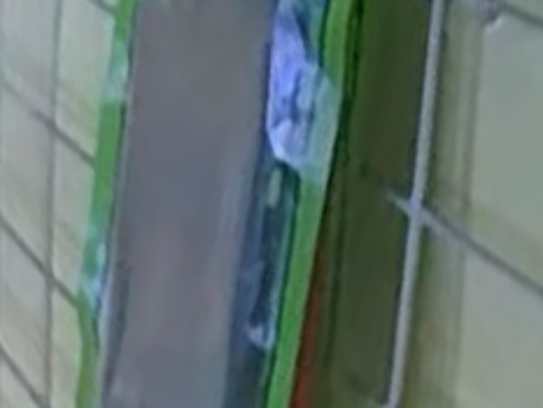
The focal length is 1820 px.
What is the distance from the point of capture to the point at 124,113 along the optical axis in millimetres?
535

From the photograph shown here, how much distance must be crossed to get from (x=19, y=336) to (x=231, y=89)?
0.28 metres

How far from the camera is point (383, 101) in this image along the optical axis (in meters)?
0.46

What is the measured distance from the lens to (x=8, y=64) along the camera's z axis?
691mm

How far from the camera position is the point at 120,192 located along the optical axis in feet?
1.76

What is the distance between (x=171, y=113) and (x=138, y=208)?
33 mm

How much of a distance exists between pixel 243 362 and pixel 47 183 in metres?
0.24

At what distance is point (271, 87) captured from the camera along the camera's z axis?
1.519 feet

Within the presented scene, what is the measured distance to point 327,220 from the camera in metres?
0.46

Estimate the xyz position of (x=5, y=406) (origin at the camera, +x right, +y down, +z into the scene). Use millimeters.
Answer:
(-111, 85, 756)

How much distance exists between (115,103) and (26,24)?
0.15 m

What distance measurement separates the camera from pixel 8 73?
0.69 meters

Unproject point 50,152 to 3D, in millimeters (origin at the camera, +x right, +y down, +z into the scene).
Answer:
(-84, -20, 691)

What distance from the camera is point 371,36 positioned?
1.463 ft

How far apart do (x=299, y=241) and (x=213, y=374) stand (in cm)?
4.9

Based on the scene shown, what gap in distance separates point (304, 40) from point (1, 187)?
305 mm

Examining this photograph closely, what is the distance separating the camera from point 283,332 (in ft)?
1.53

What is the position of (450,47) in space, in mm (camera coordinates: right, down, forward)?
(43, -38, 444)
